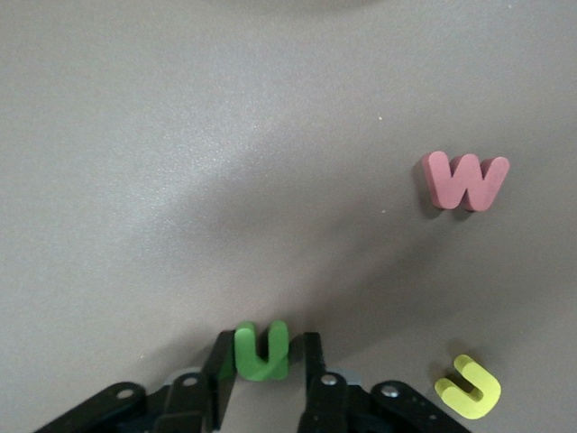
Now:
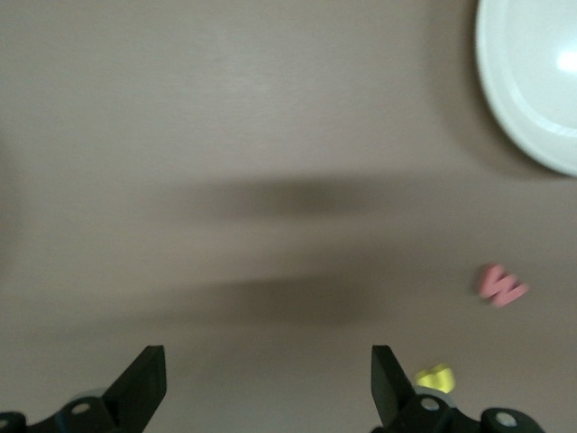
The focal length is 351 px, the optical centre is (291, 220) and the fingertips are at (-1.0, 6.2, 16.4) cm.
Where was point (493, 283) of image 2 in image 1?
[446, 183]
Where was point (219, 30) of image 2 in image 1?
out of view
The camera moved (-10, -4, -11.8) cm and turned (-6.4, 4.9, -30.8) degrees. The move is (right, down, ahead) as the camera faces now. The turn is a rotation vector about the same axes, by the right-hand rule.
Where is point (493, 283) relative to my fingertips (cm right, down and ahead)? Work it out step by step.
Match in image 1: (446, 183)
Lens distortion: small
With the camera's turn undone = (446, 183) rotated by (6.4, -4.9, 30.8) degrees = (421, 222)
Shift in x = 421 - 493 = -72 px
Pixels from centre = 421 - 291 = 130 px
Depth = (focal length × move right - pixels from centre × move ahead) / shift = (351 × (-10) - 130 × (-11.8)) / (-72) = (-3510 - (-1534)) / (-72) = -1976 / (-72) = 27.4 cm
Right of the camera ≈ 15.9 cm
Down from the camera ≈ 5.0 cm
Offset = (right, down, depth) - fingertips = (15.9, 5.0, 27.4) - (-1.0, 6.2, 16.4) = (16.9, -1.2, 11.0) cm
Between the fingers? no
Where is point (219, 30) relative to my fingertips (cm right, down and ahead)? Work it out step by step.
Match in image 1: out of view, so can't triangulate
Depth by eye ≈ 22.6 cm
Right of the camera ≈ -4.7 cm
Down from the camera ≈ -12.4 cm
Offset = (right, down, depth) - fingertips = (-4.7, -12.4, 22.6) - (-1.0, 6.2, 16.4) = (-3.7, -18.6, 6.2) cm
Between the fingers? no
